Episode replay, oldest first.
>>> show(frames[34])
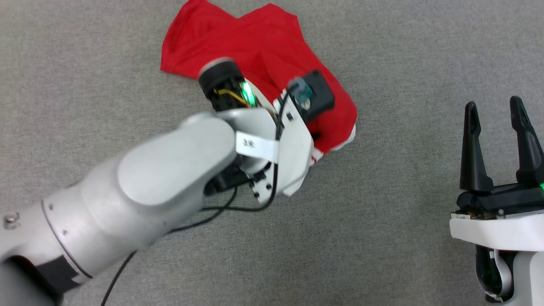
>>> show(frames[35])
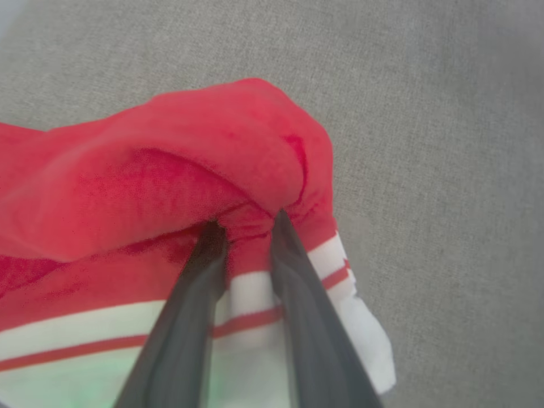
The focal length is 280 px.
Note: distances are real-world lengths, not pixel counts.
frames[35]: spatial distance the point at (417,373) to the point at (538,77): 231 mm
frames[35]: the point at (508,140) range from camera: 190 mm
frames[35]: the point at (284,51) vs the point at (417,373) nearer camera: the point at (417,373)
